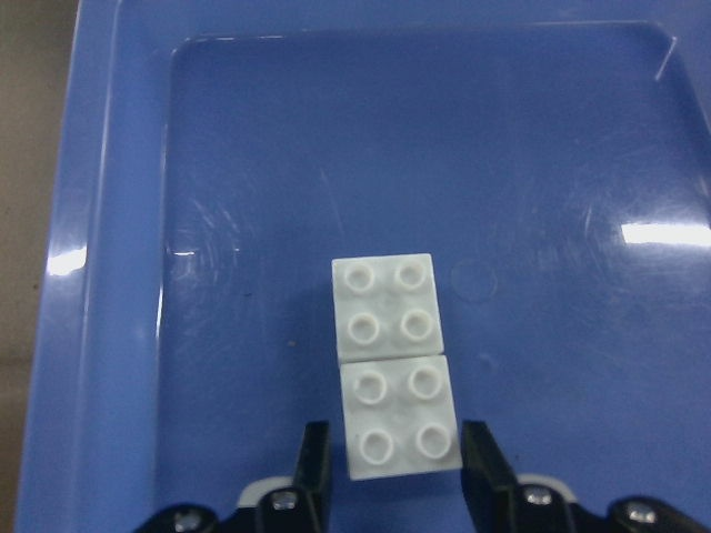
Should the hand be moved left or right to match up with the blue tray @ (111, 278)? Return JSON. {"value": "left"}
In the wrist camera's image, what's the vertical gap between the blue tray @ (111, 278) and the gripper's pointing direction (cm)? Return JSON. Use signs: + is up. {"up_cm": 5.4}
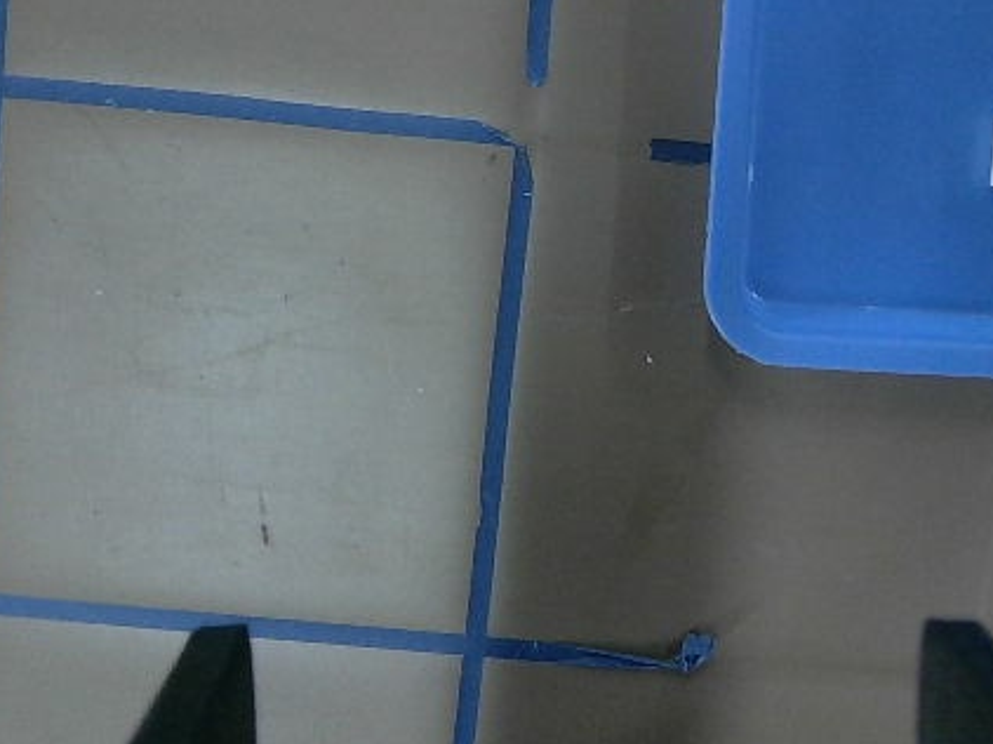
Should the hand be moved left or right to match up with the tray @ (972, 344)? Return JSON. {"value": "right"}
